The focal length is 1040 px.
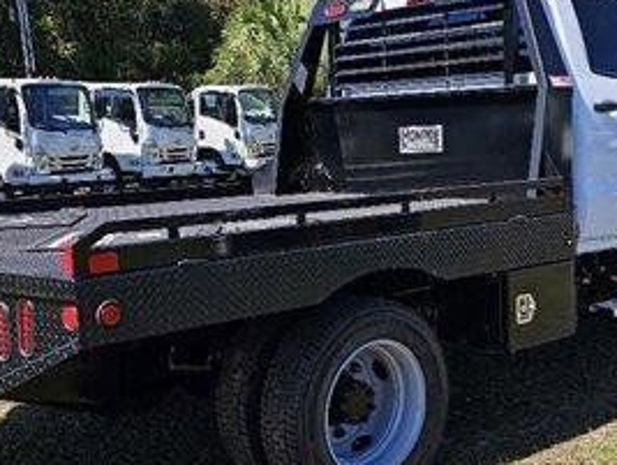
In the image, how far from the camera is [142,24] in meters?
39.5

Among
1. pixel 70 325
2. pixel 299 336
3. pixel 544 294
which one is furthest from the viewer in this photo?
pixel 544 294

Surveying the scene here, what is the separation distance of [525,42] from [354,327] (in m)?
1.96

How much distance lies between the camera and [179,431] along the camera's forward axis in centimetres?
501

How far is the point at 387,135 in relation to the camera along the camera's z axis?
5999 millimetres

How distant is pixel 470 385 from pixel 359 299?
1844 mm

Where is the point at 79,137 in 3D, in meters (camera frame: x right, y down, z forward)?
(-3.86, -1.60, 17.68)

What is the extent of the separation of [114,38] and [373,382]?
35.8 meters

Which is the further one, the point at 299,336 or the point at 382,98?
the point at 382,98

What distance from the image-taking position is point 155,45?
4025 cm

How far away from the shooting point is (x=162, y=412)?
5.28 m

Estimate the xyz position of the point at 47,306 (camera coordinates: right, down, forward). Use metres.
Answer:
(-0.82, 0.23, 3.29)

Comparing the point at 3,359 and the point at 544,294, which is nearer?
the point at 3,359

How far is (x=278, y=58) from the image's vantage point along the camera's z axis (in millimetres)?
30186

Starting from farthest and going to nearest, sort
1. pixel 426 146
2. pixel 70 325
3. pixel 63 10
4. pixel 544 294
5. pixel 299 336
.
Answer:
pixel 63 10 → pixel 426 146 → pixel 544 294 → pixel 299 336 → pixel 70 325

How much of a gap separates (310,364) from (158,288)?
68 centimetres

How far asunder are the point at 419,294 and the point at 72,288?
72.1 inches

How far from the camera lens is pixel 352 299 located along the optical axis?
13.1 ft

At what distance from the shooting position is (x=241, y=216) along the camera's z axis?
3.77m

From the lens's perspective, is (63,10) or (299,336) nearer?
(299,336)

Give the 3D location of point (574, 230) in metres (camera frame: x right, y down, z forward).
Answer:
(1.24, -0.01, 4.84)

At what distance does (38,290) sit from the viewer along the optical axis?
129 inches

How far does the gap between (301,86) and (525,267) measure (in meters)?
2.26
